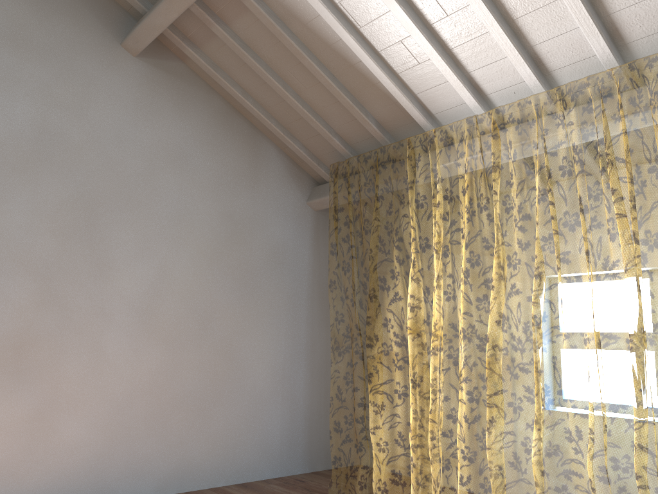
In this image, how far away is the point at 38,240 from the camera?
3.72 metres

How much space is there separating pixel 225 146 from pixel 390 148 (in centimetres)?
947

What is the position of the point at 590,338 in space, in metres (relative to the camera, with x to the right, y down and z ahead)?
(4.66, 1.63, 10.17)

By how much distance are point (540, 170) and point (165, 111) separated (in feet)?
31.0

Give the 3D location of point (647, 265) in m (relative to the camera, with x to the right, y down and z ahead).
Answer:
(5.73, 0.34, 10.25)

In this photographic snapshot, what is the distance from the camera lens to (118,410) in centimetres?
393

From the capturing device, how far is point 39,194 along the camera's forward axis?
12.3ft

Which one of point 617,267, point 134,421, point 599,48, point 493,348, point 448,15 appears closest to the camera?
point 599,48

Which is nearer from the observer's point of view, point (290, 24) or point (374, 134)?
point (290, 24)

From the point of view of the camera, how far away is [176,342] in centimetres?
426

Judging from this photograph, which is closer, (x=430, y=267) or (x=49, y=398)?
(x=49, y=398)

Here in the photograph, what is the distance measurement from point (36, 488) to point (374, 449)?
16.9 metres

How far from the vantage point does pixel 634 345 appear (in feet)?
52.4

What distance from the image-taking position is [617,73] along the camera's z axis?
10268mm

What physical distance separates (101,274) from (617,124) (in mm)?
9645

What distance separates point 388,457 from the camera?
1359 cm

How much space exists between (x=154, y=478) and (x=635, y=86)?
392 inches

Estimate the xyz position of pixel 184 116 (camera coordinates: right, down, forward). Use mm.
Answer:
(-1148, -1031, 4514)

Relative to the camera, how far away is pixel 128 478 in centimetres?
392

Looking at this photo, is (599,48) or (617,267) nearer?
(599,48)

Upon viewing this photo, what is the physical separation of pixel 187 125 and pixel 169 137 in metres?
0.21

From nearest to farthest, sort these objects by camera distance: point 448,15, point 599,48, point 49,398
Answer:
point 599,48, point 448,15, point 49,398

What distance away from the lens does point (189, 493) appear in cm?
415
